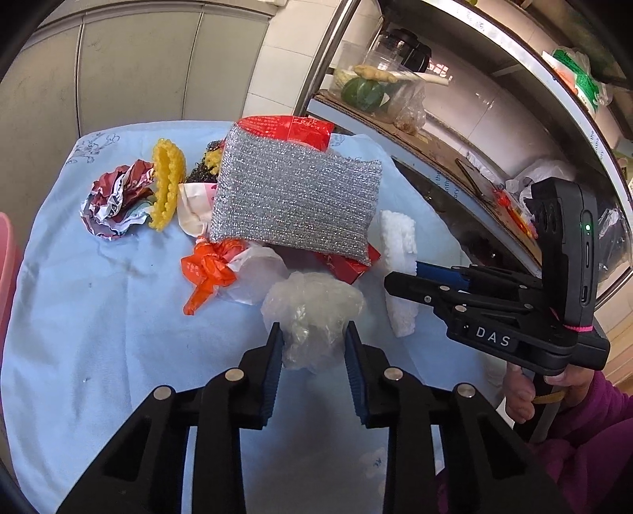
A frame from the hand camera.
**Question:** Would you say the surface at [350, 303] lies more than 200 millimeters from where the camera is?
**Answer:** no

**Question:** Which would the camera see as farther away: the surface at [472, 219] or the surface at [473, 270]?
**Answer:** It would be the surface at [472, 219].

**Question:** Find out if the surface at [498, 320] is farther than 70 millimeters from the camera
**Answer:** yes

